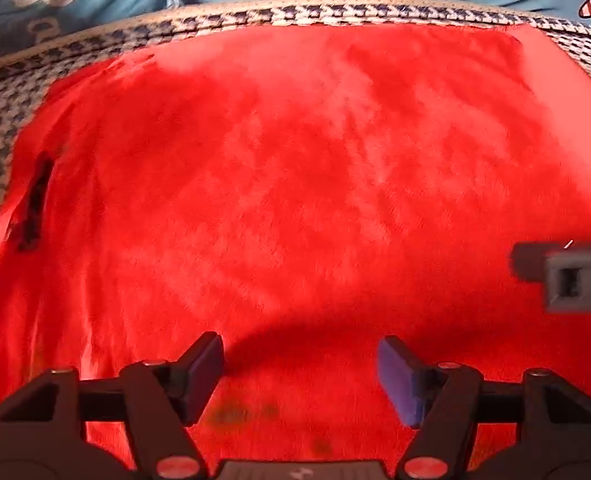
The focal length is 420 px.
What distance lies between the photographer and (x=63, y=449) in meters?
0.059

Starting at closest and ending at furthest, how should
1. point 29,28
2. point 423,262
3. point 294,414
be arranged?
point 294,414, point 423,262, point 29,28

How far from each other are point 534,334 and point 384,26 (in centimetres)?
27.5

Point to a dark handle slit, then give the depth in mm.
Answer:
[34,202], 210 mm

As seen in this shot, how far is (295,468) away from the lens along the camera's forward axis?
6.1 centimetres

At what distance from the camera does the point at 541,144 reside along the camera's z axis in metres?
0.270

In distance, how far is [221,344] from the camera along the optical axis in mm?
147

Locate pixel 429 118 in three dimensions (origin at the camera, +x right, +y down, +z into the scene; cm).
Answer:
(9.3, -8.5, 27.6)

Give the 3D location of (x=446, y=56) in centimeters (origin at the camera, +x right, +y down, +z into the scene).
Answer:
(12.5, -15.4, 31.3)

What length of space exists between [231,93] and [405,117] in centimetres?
12.1

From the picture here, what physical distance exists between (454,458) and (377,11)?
1.465 ft

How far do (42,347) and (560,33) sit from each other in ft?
2.081

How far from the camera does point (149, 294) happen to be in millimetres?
191

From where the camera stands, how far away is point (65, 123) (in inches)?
9.68

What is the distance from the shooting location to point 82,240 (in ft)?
0.671

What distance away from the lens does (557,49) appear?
1.038 ft

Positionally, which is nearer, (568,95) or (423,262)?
(423,262)

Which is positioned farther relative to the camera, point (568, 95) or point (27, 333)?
point (568, 95)
